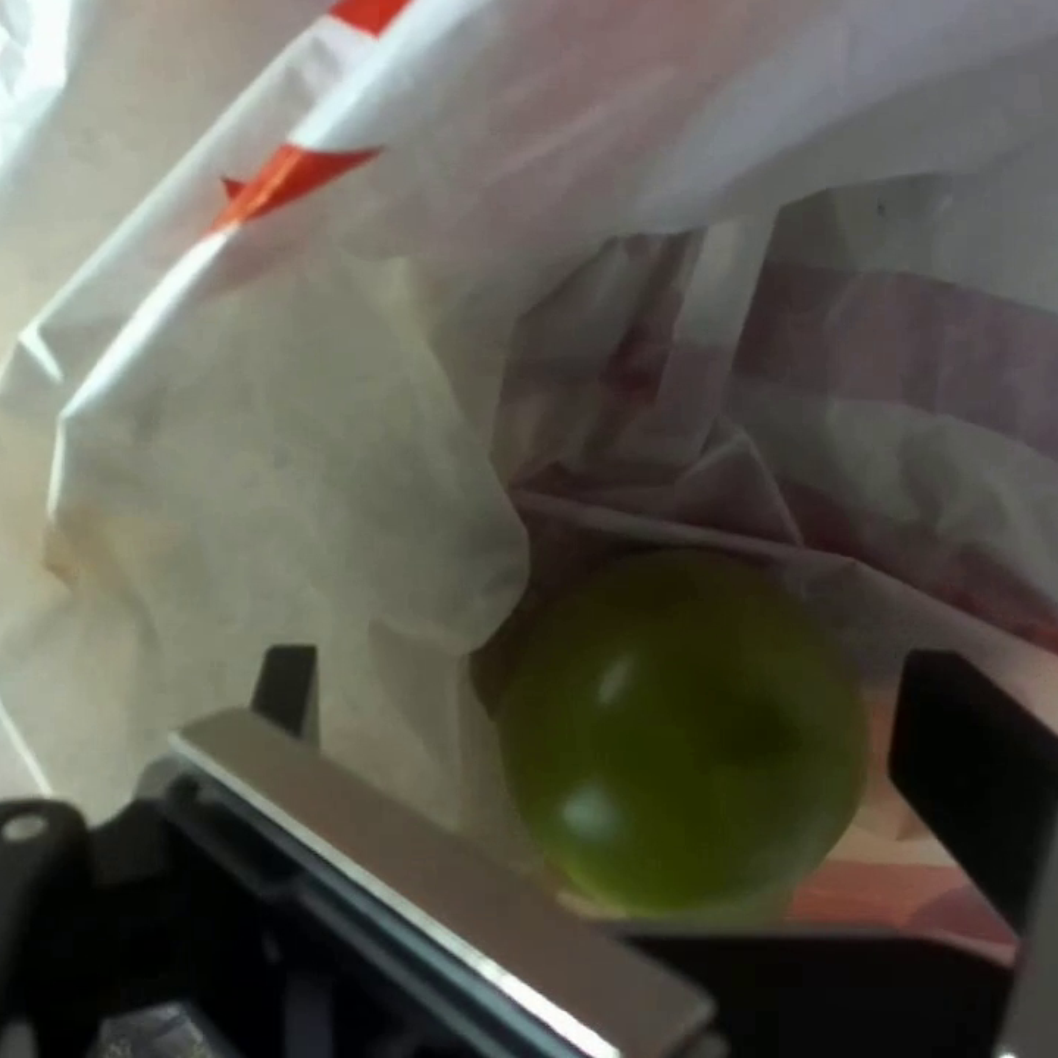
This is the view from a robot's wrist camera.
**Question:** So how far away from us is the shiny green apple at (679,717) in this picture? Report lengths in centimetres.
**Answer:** It's about 17.4 centimetres away.

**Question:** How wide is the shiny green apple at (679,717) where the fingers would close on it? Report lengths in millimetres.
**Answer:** 61 millimetres wide.

